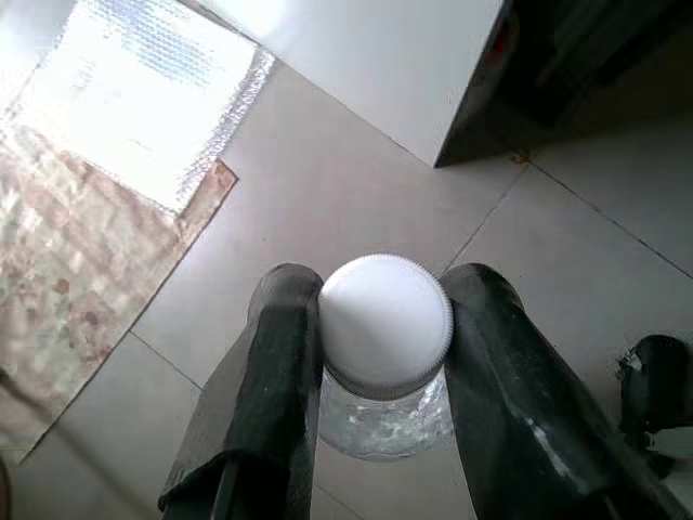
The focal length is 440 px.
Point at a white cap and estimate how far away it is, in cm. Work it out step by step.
Location: (386, 311)
Opposite edges: (379, 255), (395, 397)
Apparent span = sqrt((395 - 379)^2 + (397 - 255)^2) = 143 px
True span: about 2.7 cm
Depth = focal length * true span / apparent span = 440 * 2.7 / 143 = 8.3 cm
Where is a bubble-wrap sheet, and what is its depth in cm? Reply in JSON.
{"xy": [143, 91], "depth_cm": 68.2}
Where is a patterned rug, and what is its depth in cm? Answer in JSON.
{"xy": [90, 249], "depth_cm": 71.4}
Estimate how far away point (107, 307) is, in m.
0.72
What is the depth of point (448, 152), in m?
0.64
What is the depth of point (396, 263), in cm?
8.6
